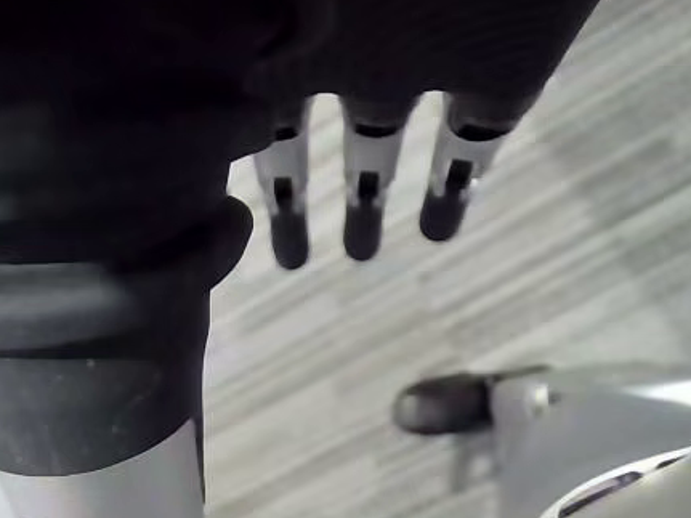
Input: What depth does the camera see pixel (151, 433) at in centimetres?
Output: 7 cm
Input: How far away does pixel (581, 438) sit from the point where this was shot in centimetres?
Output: 19 cm
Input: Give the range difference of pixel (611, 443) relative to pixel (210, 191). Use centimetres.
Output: 11 cm
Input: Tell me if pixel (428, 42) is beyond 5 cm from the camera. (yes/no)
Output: Yes
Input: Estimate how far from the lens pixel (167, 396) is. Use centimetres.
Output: 7 cm
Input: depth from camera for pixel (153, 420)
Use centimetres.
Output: 6 cm
